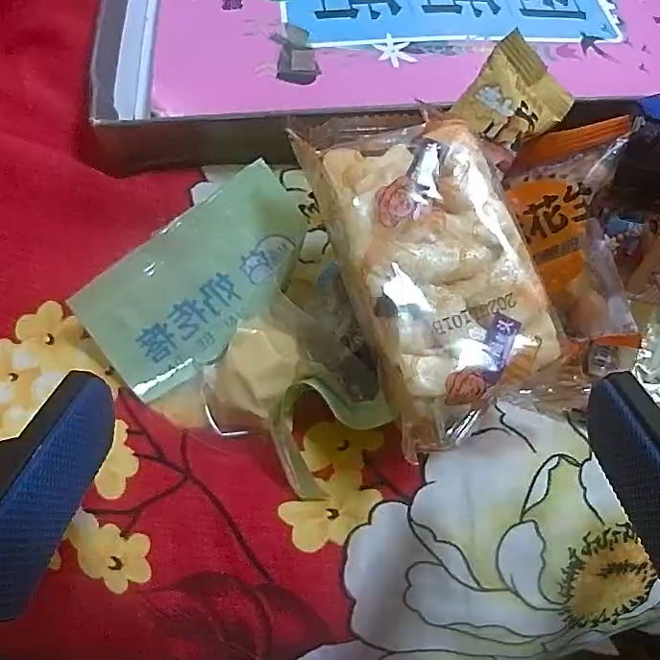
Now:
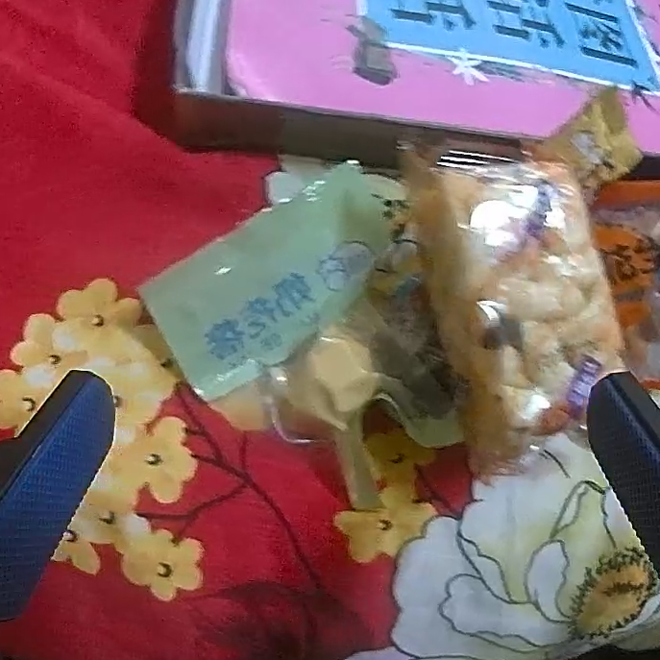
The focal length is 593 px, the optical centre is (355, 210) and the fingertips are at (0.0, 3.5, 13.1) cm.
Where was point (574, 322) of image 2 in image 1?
[482, 280]
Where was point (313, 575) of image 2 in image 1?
[260, 567]
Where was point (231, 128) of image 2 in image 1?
[155, 149]
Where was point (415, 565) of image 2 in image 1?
[365, 553]
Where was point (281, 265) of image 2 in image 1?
[205, 267]
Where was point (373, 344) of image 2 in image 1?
[298, 333]
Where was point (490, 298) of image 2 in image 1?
[378, 266]
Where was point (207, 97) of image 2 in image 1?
[128, 124]
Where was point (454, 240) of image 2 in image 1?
[339, 214]
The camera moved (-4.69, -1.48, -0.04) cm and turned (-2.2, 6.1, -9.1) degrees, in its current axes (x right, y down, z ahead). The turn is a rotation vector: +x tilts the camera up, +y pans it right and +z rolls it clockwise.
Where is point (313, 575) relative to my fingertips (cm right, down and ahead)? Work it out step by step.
Match in image 1: (260, 567)
Lens distortion: too large to triangulate
Depth ≈ 14.8 cm
Right of the camera ≈ -1.2 cm
Down from the camera ≈ 10.6 cm
Offset = (right, down, depth) - fingertips = (-1.2, 10.6, 14.8) - (0.0, 3.5, 13.1) = (-1.2, 7.1, 1.7) cm
Would closing now pinch that exact spot? no
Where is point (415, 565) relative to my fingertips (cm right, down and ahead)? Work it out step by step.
Match in image 1: (365, 553)
Lens distortion: too large to triangulate
Depth ≈ 15.6 cm
Right of the camera ≈ 1.8 cm
Down from the camera ≈ 10.7 cm
Offset = (right, down, depth) - fingertips = (1.8, 10.7, 15.6) - (0.0, 3.5, 13.1) = (1.8, 7.2, 2.5) cm
Would closing now pinch that exact spot? no
